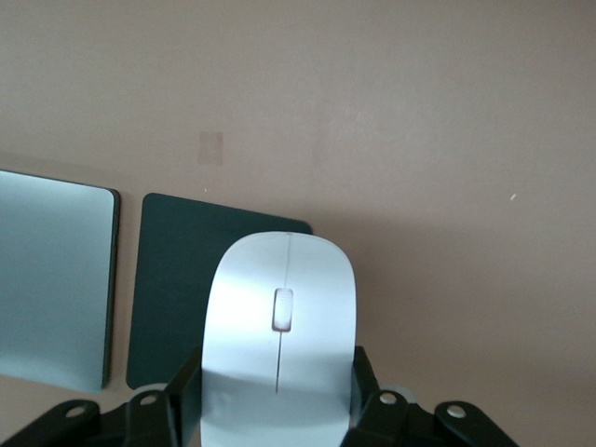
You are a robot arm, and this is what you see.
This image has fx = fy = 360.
depth from camera for point (x=158, y=236)
I need it in inches. Use a full sentence. Answer: Point (x=158, y=236) is at a depth of 13.4 inches.
Give me the range from the camera to point (x=415, y=174). I need it in inches. Use a full sentence. Answer: From the look of it, point (x=415, y=174) is 12.1 inches from the camera.
Is point (x=142, y=29) more distant from the camera than 6.3 inches? Answer: yes
